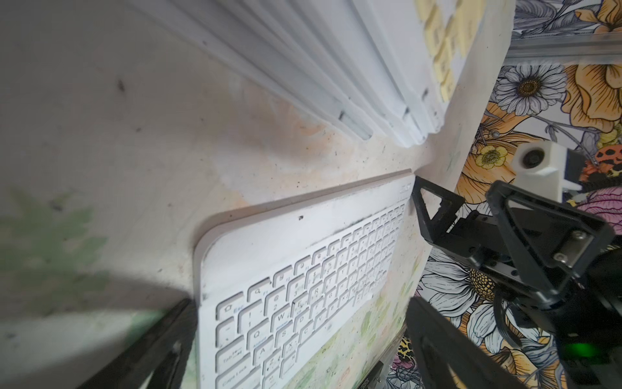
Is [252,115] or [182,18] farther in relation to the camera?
[252,115]

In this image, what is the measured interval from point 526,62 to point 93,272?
32.28 inches

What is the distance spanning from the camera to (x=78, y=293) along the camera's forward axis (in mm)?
66

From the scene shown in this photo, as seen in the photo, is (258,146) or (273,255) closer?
(258,146)

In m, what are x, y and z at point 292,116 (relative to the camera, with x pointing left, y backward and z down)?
(0.006, -0.104, -0.032)

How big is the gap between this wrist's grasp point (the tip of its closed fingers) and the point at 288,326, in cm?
6.8

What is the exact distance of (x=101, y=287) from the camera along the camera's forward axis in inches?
2.73

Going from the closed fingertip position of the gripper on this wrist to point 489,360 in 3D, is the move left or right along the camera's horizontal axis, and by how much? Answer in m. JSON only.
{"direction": "right", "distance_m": 0.053}

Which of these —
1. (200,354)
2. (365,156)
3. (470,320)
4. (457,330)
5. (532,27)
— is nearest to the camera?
(457,330)

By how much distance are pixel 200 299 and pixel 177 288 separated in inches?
0.42

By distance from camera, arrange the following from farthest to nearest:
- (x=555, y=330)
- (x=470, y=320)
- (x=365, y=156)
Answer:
(x=470, y=320) > (x=555, y=330) > (x=365, y=156)

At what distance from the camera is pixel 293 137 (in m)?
0.108

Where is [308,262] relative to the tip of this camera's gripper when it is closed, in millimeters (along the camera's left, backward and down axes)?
(-2, -48, -5)

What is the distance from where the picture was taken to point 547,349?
484 millimetres

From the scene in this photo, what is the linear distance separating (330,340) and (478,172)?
58.8cm

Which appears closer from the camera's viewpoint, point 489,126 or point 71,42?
point 71,42

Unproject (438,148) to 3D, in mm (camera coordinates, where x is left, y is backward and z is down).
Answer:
(-193, -314, -53)

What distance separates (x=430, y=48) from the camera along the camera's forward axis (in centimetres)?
7.5

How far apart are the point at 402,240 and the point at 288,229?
0.254 m

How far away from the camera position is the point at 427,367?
3.26 inches

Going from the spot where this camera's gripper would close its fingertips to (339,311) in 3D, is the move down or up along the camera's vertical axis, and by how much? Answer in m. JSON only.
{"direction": "down", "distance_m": 0.062}

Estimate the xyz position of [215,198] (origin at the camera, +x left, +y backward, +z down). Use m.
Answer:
(0.036, -0.088, 0.004)

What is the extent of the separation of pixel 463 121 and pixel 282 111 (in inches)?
15.85

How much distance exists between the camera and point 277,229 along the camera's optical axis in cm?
11.3

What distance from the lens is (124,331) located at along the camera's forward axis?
0.257 ft

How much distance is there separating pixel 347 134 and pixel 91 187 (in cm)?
11.9

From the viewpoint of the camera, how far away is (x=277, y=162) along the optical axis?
10.5 cm
